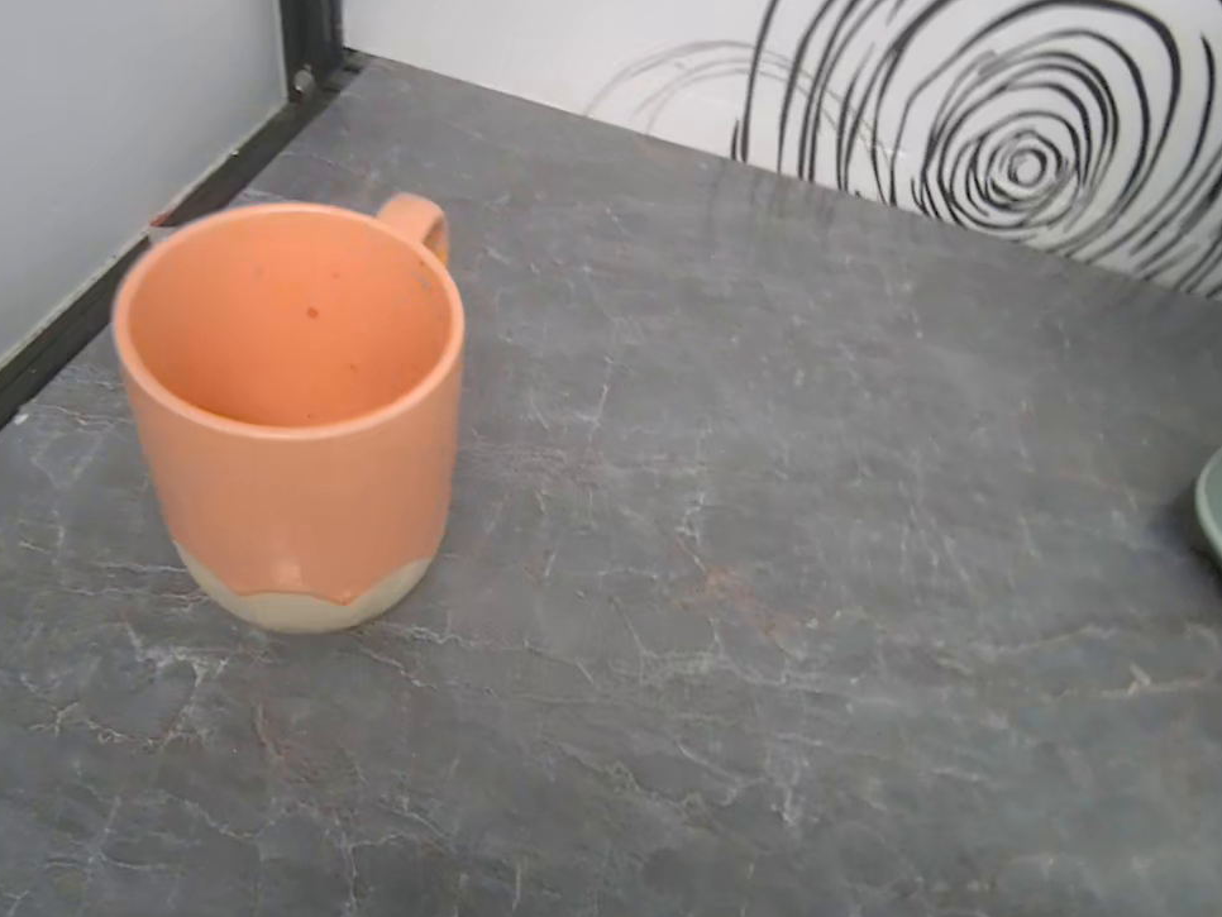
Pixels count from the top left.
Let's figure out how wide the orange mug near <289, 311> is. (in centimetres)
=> Looks like 8.0 cm.
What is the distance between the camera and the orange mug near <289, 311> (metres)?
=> Depth: 0.264 m.
